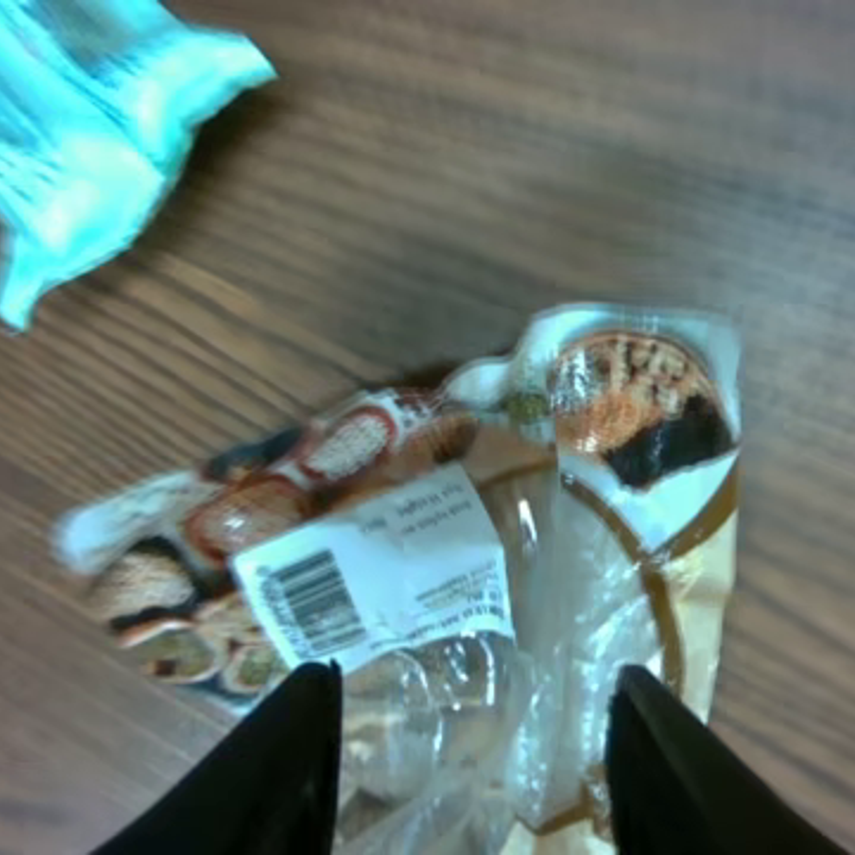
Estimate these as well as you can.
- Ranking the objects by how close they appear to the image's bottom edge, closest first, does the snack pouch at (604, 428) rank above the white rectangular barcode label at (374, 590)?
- No.
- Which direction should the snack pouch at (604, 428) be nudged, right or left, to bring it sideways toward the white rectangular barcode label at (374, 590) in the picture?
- Left.
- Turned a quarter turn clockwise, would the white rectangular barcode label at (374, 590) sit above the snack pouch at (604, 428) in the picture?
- Yes.
